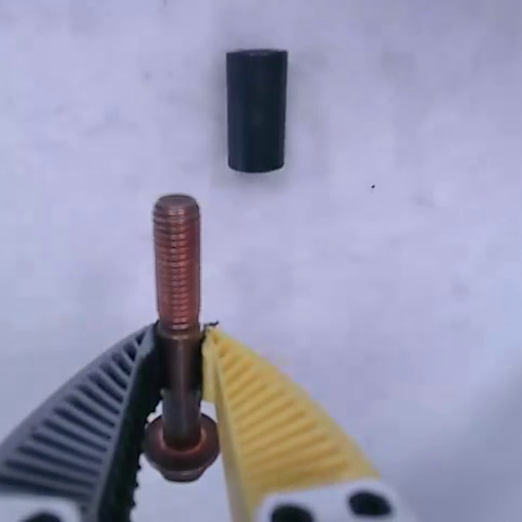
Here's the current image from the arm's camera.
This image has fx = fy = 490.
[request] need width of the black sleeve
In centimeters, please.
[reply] Roughly 1.8 cm
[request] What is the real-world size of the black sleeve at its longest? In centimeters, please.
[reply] Roughly 3.5 cm
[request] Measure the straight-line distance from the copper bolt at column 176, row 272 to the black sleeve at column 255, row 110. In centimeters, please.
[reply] Roughly 6.5 cm
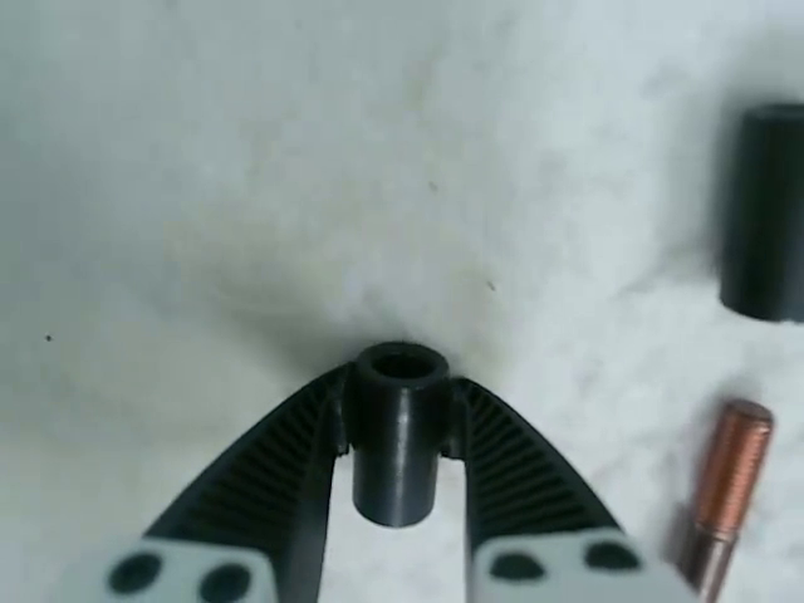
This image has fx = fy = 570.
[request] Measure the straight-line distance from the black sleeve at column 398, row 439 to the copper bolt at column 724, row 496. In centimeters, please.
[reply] Roughly 7.0 cm
